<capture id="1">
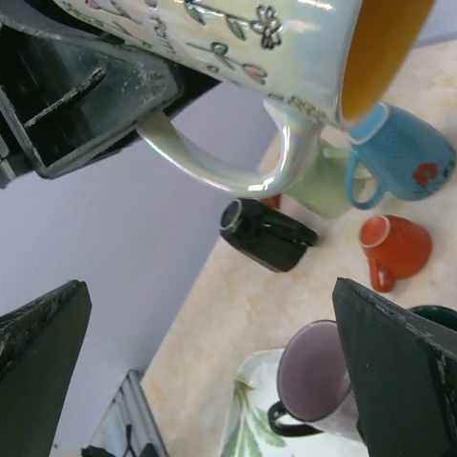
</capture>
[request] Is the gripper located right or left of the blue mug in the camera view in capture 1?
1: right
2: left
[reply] 2: left
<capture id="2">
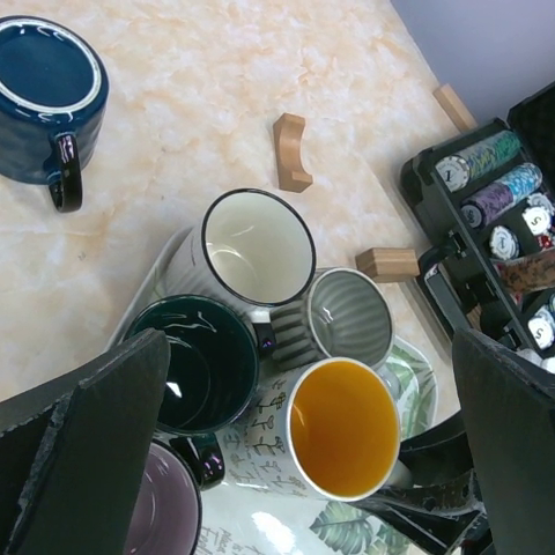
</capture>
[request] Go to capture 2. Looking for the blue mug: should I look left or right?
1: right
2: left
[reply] 2: left
